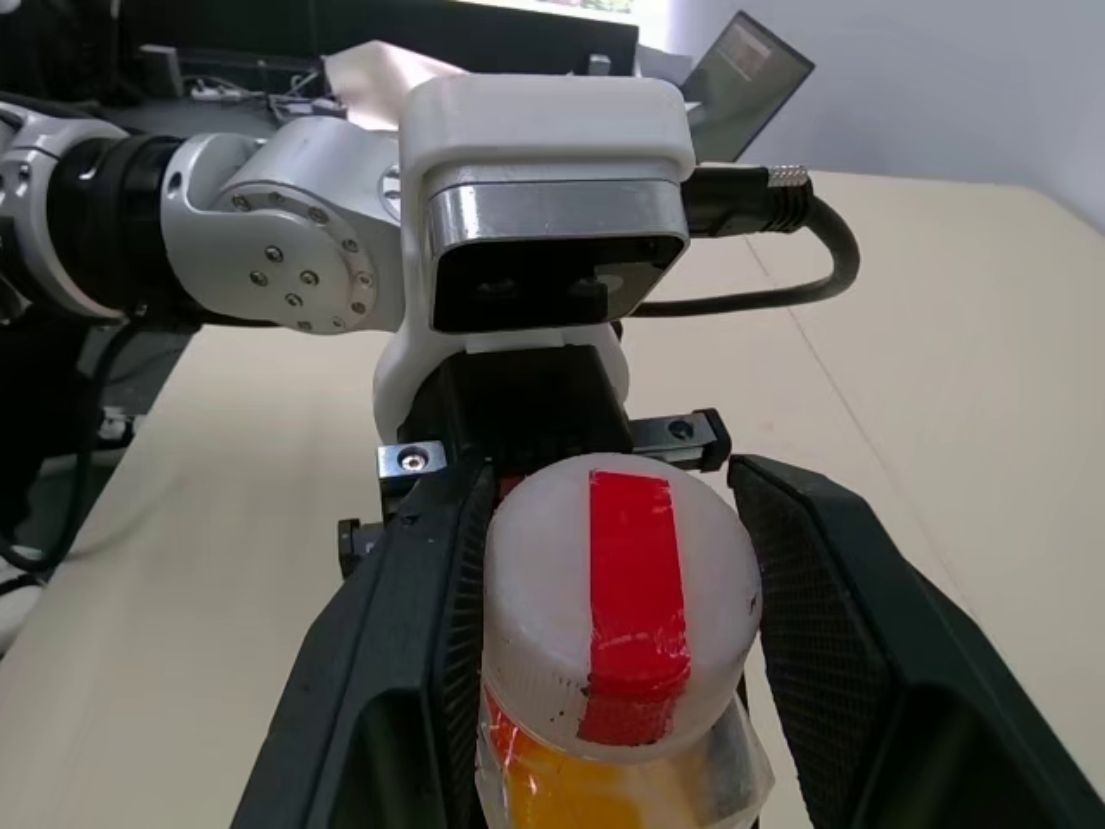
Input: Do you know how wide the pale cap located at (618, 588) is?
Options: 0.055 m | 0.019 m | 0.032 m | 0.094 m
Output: 0.032 m
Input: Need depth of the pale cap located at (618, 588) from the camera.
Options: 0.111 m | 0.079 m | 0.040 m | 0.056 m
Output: 0.079 m
